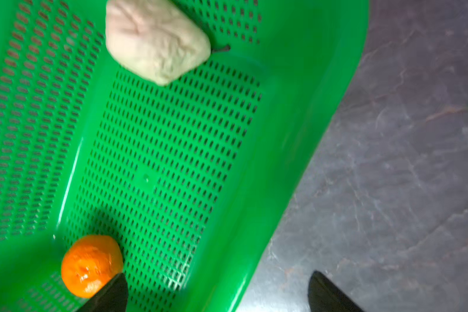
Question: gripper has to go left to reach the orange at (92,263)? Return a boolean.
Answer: True

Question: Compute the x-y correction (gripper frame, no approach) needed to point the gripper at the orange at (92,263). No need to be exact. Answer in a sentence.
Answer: The gripper should go 12 centimetres to the left and 8 centimetres down.

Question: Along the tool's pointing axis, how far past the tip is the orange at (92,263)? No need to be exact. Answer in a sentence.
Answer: The along-axis distance from the fingertips to the orange at (92,263) works out to 8 centimetres.

